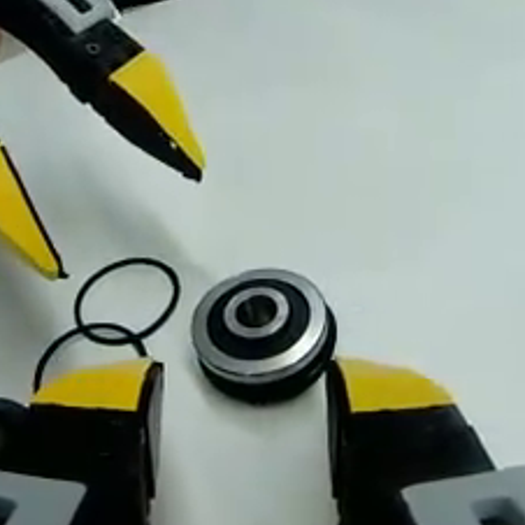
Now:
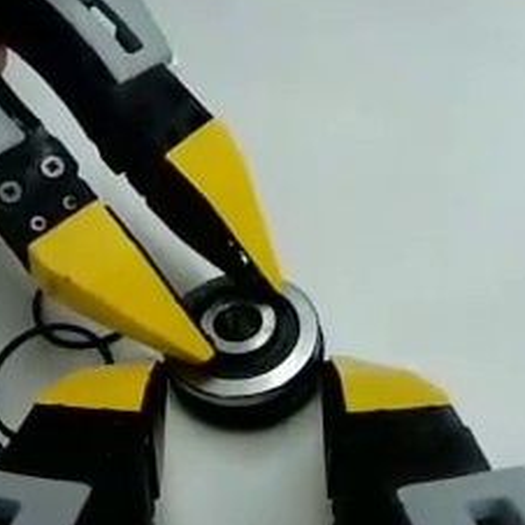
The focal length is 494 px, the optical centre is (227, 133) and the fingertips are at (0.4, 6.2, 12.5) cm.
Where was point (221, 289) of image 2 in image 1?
[244, 282]
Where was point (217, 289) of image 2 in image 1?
[240, 282]
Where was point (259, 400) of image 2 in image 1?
[276, 378]
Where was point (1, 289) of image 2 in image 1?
[43, 292]
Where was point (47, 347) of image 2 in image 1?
[87, 344]
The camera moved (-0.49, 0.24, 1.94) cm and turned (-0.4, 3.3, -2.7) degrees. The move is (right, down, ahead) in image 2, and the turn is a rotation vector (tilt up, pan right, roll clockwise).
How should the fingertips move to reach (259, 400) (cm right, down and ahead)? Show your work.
Same point in image 1: (276, 378)
Lens distortion: too large to triangulate
Depth ≈ 10.6 cm
Right of the camera ≈ 0.8 cm
Down from the camera ≈ 6.4 cm
Offset = (right, down, depth) − fingertips = (0.8, 6.4, 10.6) − (0.4, 6.2, 12.5) = (0.4, 0.2, -1.9) cm
If I closed now, would that point be between the fingertips? yes
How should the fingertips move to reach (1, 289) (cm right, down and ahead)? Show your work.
Same point in image 1: (43, 292)
Lens distortion: too large to triangulate
Depth ≈ 16.6 cm
Right of the camera ≈ -8.6 cm
Down from the camera ≈ 5.9 cm
Offset = (right, down, depth) − fingertips = (-8.6, 5.9, 16.6) − (0.4, 6.2, 12.5) = (-9.0, -0.3, 4.1) cm
If I closed now, would that point be between the fingertips? no
